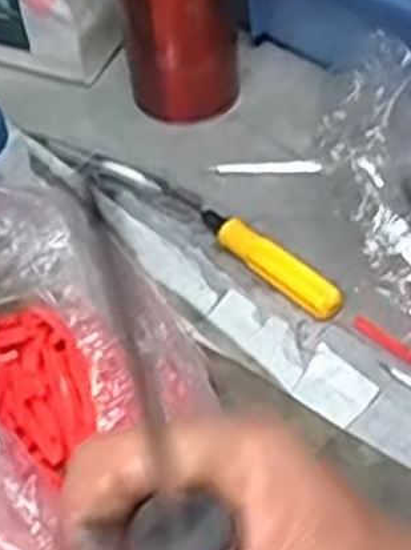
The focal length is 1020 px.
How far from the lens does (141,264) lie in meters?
0.491

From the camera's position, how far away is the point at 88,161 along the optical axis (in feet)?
1.771

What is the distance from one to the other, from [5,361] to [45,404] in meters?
0.027

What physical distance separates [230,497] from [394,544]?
0.135ft

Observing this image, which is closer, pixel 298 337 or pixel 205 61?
pixel 298 337

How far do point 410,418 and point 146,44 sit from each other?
0.792 feet

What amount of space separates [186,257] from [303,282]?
0.201 ft

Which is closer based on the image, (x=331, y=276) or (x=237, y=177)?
(x=331, y=276)

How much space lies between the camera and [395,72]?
0.495 m

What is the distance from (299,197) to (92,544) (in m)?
0.321

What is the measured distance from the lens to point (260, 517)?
0.719ft

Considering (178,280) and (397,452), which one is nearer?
(397,452)

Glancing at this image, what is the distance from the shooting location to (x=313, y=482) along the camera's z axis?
0.228 m

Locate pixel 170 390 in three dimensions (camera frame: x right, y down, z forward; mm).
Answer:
(-13, 44, 391)

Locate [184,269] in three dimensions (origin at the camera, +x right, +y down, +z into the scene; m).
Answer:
(-0.010, -0.002, 0.485)

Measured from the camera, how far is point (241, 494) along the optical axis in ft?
0.727

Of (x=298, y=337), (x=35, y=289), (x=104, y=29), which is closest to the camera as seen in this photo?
(x=35, y=289)

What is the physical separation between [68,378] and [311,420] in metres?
0.101

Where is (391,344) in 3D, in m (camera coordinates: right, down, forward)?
(0.082, 0.031, 0.446)

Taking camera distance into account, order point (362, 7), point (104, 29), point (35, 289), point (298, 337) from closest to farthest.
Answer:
point (35, 289) < point (298, 337) < point (362, 7) < point (104, 29)

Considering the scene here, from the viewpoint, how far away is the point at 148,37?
20.96 inches

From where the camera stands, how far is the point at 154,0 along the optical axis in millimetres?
513

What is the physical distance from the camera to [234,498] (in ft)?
0.726
